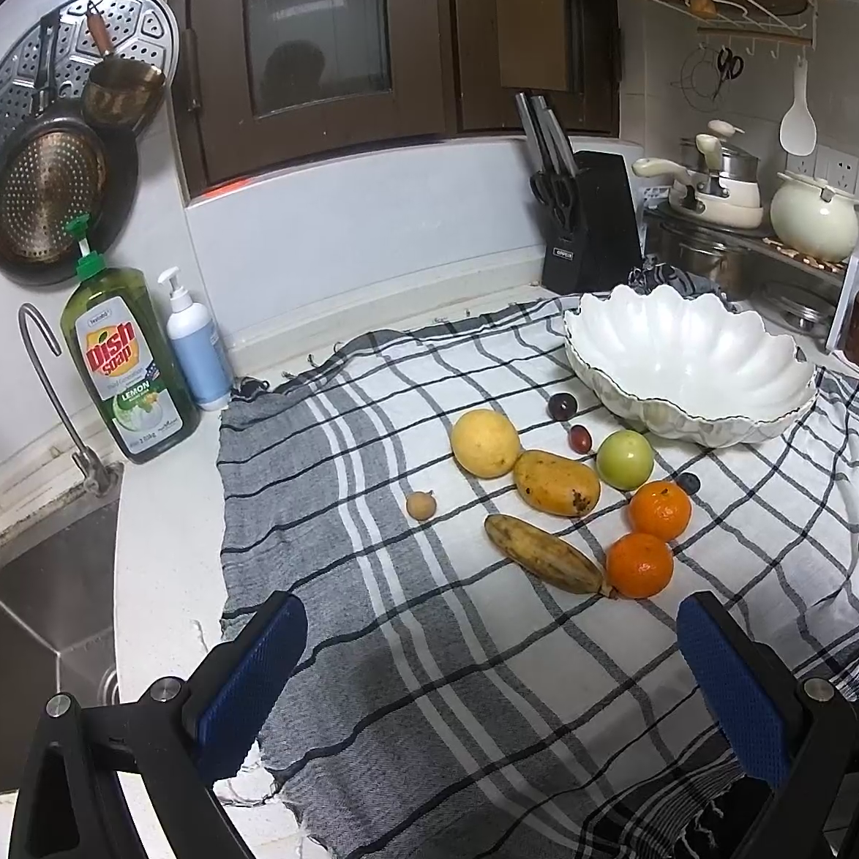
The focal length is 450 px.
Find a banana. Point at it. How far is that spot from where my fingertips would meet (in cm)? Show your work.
Where the fingertips would meet: pixel (490, 583), depth ≈ 13.1 cm
Banana: pixel (527, 545), depth ≈ 30.2 cm
Ahead = object depth - fingertip depth = 30.2 - 13.1 = 17.1 cm
Right of the fingertips ≈ 2.4 cm
Down from the fingertips ≈ 1.9 cm
Distance = √(ahead² + right² + down²) = √(17.1² + 2.4² + 1.9²) = 17.4 cm
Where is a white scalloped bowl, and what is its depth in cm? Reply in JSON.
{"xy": [694, 370], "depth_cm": 49.9}
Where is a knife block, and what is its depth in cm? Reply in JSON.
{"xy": [592, 257], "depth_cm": 61.7}
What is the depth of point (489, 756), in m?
0.219
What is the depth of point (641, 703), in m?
0.236
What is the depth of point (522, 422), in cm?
43.7
